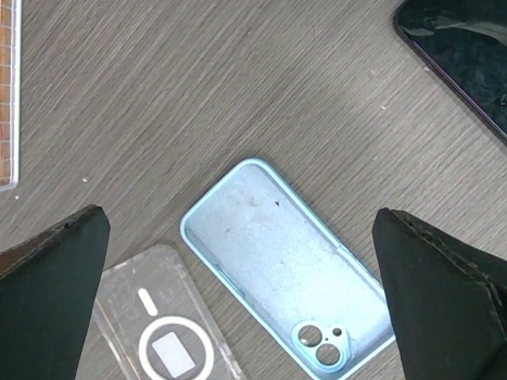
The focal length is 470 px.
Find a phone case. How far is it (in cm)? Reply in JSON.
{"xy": [252, 230], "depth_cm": 31.5}
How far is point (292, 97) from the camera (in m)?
0.304
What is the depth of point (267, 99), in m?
0.307
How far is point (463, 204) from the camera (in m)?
0.295
